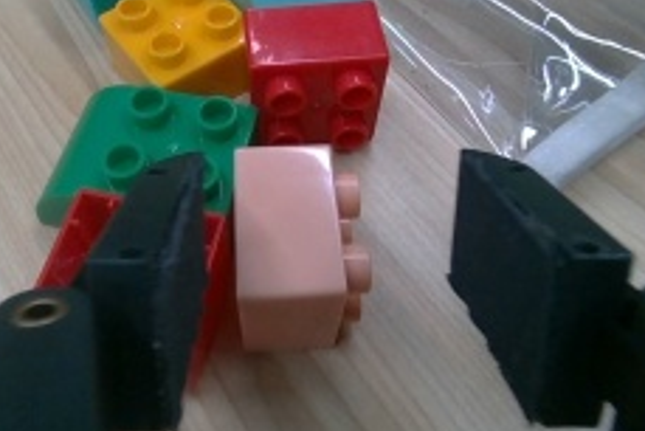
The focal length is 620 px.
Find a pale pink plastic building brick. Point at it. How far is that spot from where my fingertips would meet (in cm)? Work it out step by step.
Where the fingertips would meet: at (329, 191), depth ≈ 11.2 cm
Pale pink plastic building brick: at (291, 246), depth ≈ 11.1 cm
Ahead = object depth - fingertip depth = 11.1 - 11.2 = -0.1 cm
Right of the fingertips ≈ -0.7 cm
Down from the fingertips ≈ 1.0 cm
Straight-line distance = √(ahead² + right² + down²) = √((-0.1)² + (-0.7)² + 1.0²) = 1.2 cm
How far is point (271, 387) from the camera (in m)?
0.127
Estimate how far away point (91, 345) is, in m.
0.061
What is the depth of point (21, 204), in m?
0.151
